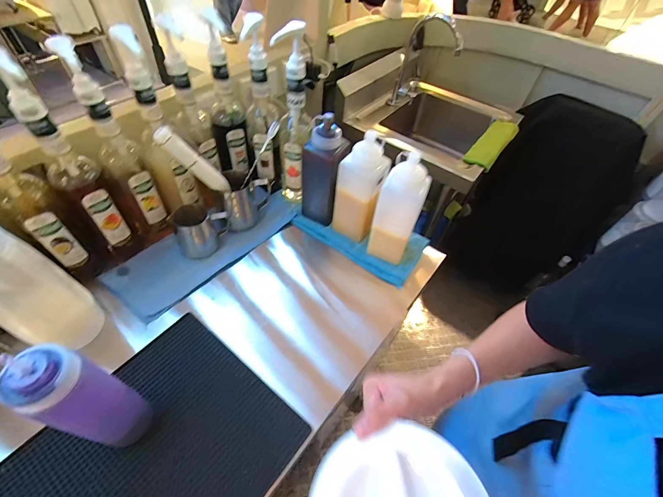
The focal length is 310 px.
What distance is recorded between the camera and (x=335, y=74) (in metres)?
1.17

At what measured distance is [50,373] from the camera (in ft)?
0.94

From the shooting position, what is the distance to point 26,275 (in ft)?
1.31

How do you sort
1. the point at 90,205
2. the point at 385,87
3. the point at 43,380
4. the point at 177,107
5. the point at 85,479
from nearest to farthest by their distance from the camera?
the point at 43,380, the point at 85,479, the point at 90,205, the point at 177,107, the point at 385,87

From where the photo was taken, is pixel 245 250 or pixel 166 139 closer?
pixel 166 139

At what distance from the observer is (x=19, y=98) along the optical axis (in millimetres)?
405

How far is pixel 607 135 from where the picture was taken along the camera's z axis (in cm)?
107.8

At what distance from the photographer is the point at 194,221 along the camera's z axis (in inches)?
25.93

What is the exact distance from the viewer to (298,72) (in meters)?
0.56

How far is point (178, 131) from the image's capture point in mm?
591

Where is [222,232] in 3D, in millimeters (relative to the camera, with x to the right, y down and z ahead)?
(-234, -35, 669)

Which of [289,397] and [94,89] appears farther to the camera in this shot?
[289,397]

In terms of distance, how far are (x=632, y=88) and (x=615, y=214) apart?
51.0cm

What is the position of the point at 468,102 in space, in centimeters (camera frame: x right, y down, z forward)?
(51.8, -55.2, 118.4)

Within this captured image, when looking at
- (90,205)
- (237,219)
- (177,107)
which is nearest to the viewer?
(90,205)

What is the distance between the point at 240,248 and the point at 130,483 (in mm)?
422

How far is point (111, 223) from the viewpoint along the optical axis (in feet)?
1.86

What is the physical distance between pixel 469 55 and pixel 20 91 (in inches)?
58.30

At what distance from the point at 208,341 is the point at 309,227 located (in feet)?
1.06

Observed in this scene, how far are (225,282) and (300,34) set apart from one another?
1.04 metres

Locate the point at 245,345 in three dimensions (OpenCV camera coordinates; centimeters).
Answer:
(-33.6, 37.7, 121.3)

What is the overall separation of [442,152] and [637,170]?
72.3 centimetres

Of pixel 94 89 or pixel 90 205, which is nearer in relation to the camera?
pixel 94 89
